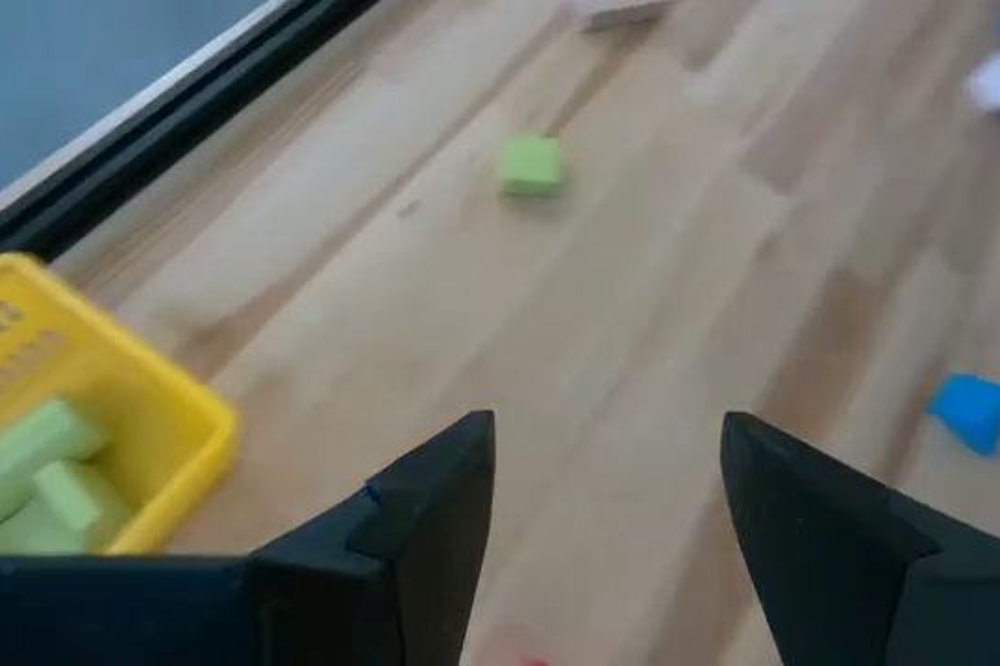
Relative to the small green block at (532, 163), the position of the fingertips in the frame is lower.
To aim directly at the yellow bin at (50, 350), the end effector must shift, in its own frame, down.
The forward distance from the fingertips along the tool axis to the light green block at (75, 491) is 9.6 centimeters.
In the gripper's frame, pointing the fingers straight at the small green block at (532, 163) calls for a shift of 2.8 centimeters left and 3.3 centimeters up.
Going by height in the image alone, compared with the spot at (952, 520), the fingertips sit higher.
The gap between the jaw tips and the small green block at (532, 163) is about 25.1 centimeters.
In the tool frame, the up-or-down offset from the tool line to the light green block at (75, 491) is 7.7 centimeters down.
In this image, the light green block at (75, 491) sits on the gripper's left.
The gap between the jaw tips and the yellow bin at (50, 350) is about 26.7 centimeters.
